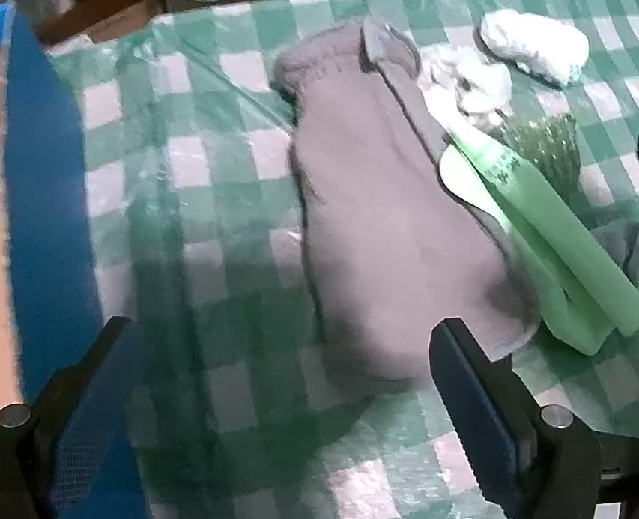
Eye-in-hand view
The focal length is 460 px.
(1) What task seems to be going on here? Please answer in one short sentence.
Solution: The gripper seems to be reaching towards soft items on a table, perhaps to pick one up.
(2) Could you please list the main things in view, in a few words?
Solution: Grey fabric item, light green item, white bundles, checked covering, blue panel, gripper jaws
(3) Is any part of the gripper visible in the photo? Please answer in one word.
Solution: Yes
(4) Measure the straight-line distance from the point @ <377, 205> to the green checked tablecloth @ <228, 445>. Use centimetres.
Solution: 14.3
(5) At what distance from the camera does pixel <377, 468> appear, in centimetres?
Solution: 22.6
